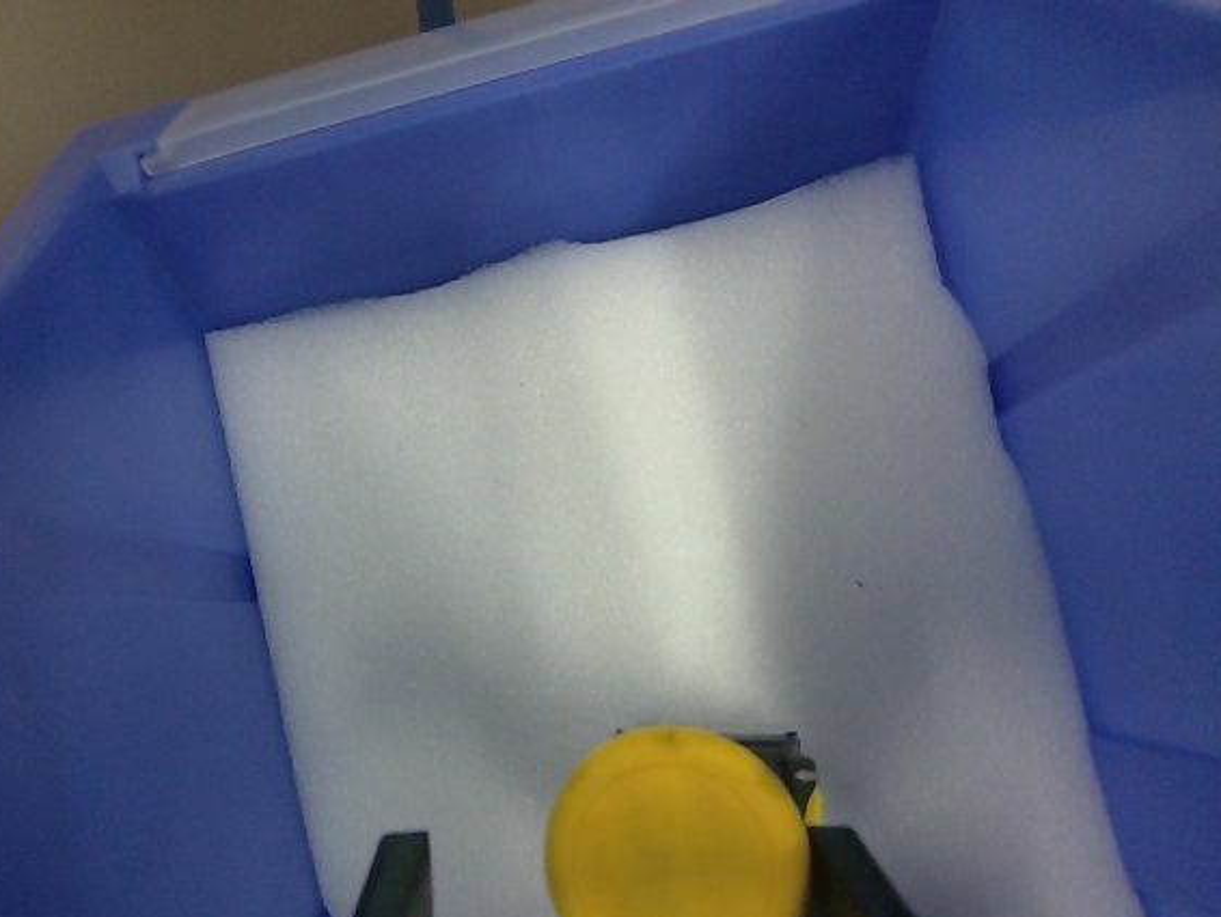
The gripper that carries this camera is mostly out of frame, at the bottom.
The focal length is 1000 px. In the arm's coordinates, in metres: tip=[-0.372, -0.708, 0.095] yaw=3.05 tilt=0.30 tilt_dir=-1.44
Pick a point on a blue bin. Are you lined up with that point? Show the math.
Blue bin: at (98, 840)
Spot straight below the gripper: (615, 878)
Gap right in the image ≈ -0.076 m
Gap up in the image ≈ 0.009 m
Image right, in the arm's axes = (cos(yaw), sin(yaw)) = (cos(3.05), sin(3.05)) = (-0.996, 0.091)
Image up, in the arm's axes = (-sin(yaw), cos(yaw)) = (-0.091, -0.996)
Move = gap right × image right + gap up × image up = -0.076 × (-0.996, 0.091) + 0.009 × (-0.091, -0.996) = (0.075, -0.016) m
Goal = tip + move = (-0.372, -0.708) + (0.075, -0.016) = (-0.297, -0.724) m
Length of the move = √(0.075² + (-0.016)²) = 0.077 m
Lined up (within 0.02 m)? 0.077 ≥ 0.02, so no
